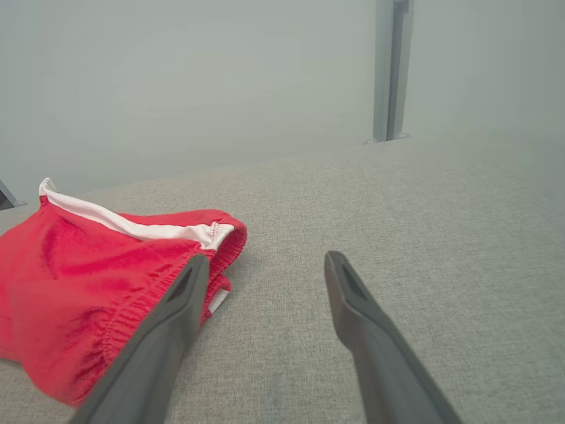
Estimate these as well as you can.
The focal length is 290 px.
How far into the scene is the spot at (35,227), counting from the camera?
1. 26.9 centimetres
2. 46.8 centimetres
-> 1.
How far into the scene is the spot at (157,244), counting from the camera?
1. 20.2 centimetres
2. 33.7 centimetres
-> 1.
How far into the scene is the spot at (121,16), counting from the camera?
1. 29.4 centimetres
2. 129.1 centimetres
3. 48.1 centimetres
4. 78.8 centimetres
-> 3.
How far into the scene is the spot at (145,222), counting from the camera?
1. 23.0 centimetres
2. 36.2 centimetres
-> 1.
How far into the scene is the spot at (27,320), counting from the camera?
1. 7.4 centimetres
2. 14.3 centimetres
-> 2.
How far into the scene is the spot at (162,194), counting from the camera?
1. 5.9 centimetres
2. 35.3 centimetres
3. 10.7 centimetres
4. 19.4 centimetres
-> 2.
